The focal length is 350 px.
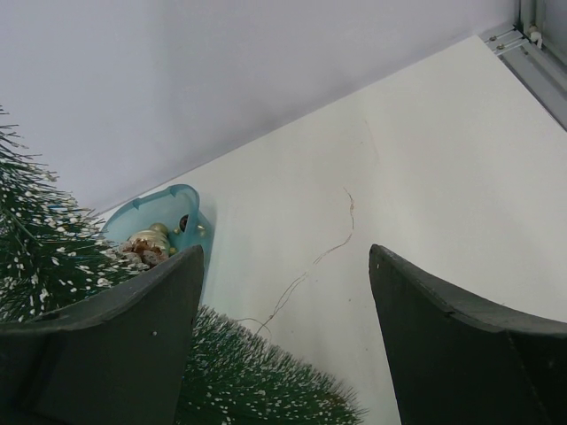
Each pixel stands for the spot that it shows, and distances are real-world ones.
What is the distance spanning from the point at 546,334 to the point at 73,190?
0.987 meters

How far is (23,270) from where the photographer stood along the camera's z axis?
0.432ft

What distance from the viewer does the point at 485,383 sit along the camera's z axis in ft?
0.207

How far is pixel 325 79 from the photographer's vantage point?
2.149 ft

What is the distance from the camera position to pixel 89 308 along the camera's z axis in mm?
83

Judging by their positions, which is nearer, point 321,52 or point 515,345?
point 515,345

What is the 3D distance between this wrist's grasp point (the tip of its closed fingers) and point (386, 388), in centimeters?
29.3

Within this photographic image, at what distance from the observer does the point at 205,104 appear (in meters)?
0.684

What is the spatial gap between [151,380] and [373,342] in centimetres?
34.7

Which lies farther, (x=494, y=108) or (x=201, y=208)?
(x=201, y=208)

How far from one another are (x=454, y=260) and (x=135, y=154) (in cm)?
68.0

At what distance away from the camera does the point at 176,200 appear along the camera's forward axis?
2.088 ft

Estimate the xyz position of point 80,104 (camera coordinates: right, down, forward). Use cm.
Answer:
(-40.5, -21.6, 66.9)

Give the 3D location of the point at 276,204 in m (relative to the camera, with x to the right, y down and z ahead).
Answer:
(-0.018, -0.016, 0.595)

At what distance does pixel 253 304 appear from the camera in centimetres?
50.5

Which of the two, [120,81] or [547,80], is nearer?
[547,80]

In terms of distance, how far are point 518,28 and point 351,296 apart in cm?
53.7

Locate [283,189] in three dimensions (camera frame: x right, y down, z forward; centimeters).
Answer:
(-0.8, -4.3, 60.6)

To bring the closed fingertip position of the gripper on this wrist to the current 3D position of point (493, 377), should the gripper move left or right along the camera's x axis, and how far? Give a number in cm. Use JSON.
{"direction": "right", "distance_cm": 3.8}

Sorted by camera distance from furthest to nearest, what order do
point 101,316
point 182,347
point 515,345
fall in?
1. point 182,347
2. point 101,316
3. point 515,345

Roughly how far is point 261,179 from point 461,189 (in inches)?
13.45

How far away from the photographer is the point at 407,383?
0.102 m

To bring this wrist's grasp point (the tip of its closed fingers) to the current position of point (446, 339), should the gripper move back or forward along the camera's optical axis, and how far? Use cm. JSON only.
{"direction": "back", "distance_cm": 7.2}

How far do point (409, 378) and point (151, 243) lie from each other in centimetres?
57.1

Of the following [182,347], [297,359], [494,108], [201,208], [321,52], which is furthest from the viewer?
[201,208]

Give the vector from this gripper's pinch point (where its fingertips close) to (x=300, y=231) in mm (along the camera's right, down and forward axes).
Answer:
(22, 9, 388)

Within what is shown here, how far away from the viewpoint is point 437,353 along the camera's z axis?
3.23 inches
